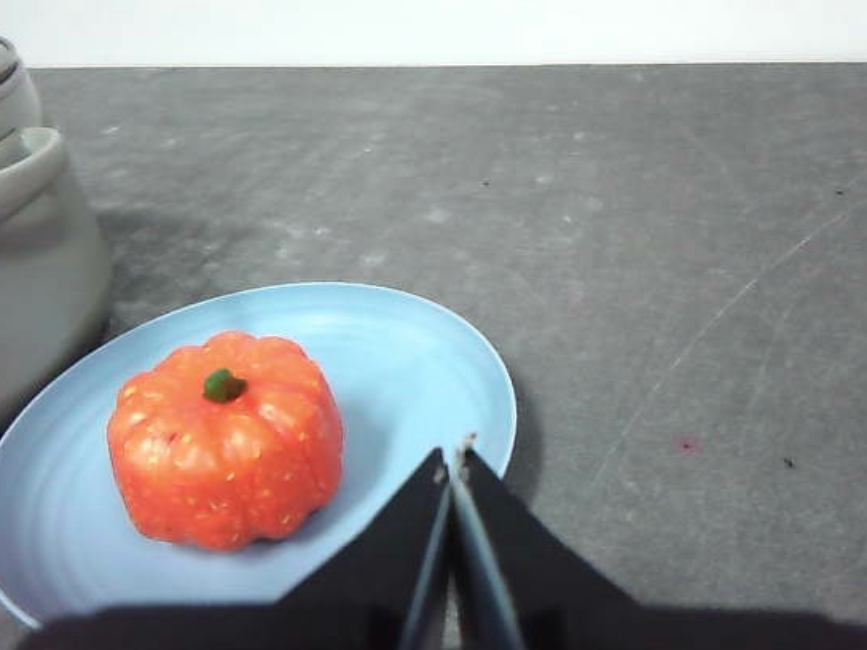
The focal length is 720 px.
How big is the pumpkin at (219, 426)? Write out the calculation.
Real size ~ 7.5 cm
Edge pixels: (190, 347), (261, 538)
Size in pixels = sqrt((261 - 190)**2 + (538 - 347)**2) = 204 px
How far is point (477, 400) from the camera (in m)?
0.30
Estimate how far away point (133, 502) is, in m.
0.24
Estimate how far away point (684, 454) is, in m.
0.28
